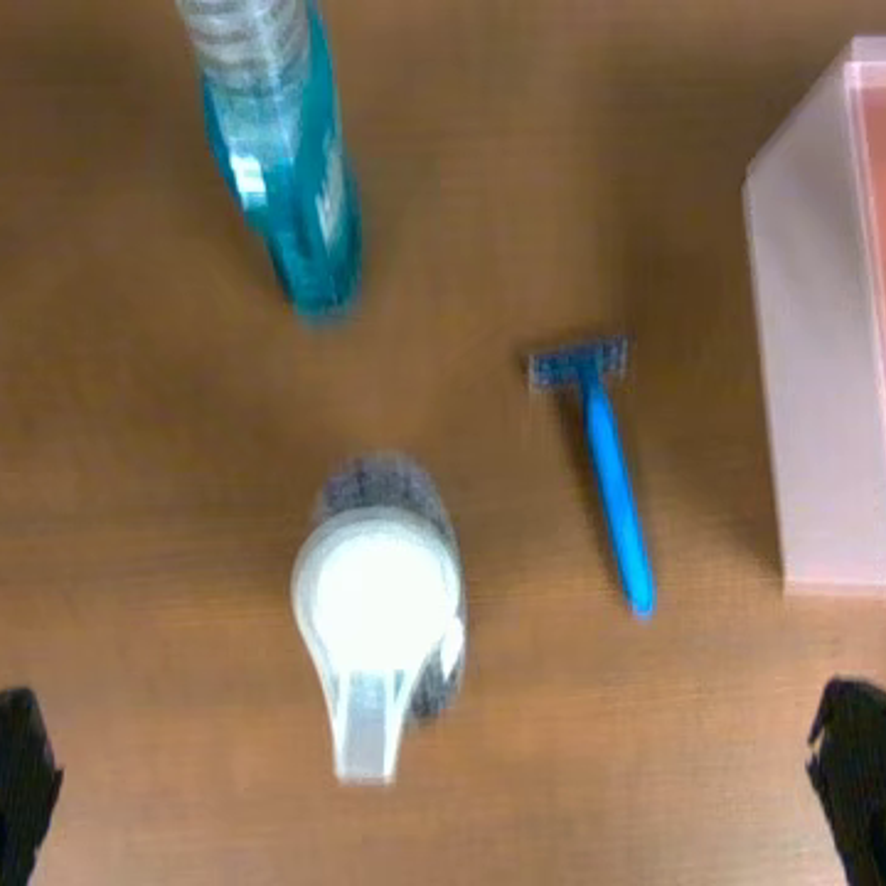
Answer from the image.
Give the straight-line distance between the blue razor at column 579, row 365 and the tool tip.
approx 27.2 cm
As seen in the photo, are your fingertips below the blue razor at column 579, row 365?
yes
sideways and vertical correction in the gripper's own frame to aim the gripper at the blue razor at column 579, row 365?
6.0 cm to the right, then 5.1 cm down
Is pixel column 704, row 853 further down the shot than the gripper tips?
yes
